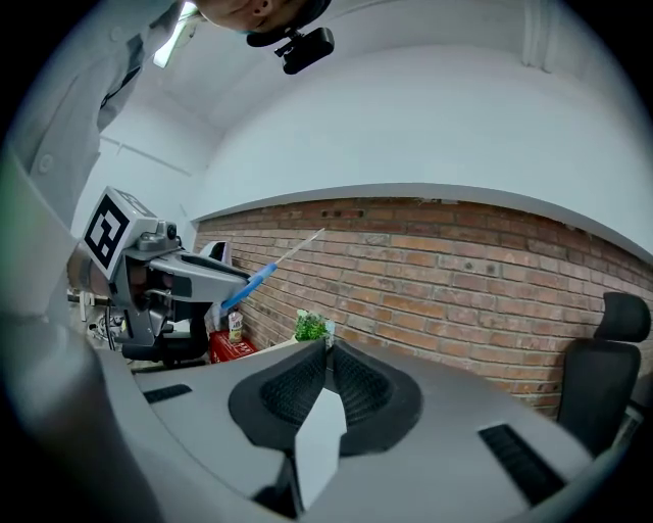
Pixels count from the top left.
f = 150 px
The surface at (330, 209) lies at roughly 78 centimetres from the camera.
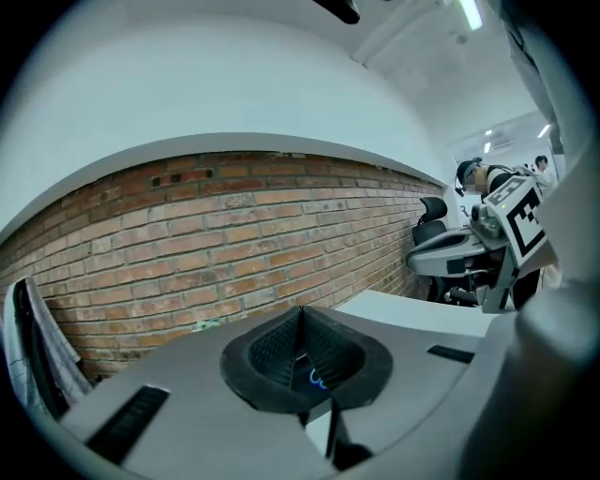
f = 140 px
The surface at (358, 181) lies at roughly 75 centimetres from the camera.
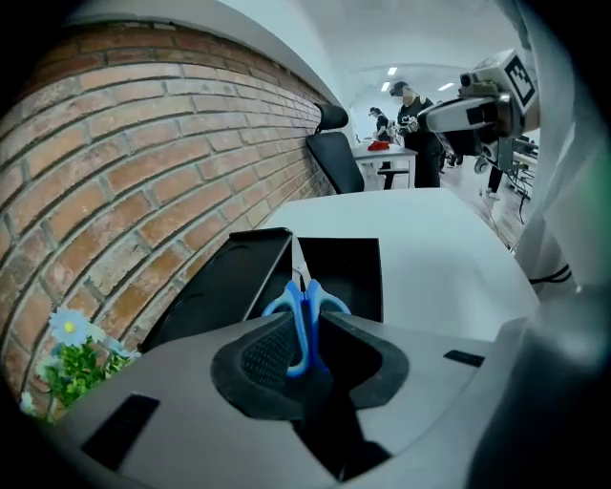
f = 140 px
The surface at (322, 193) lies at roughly 110 centimetres from the camera.
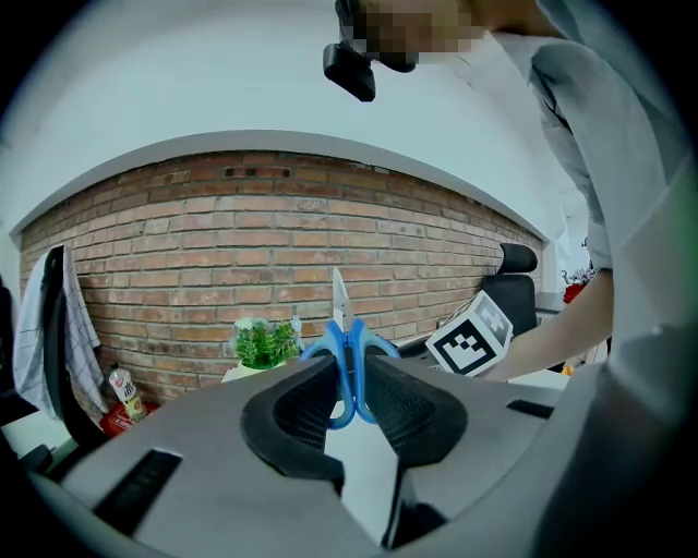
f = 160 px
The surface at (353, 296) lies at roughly 58 centimetres from the camera.
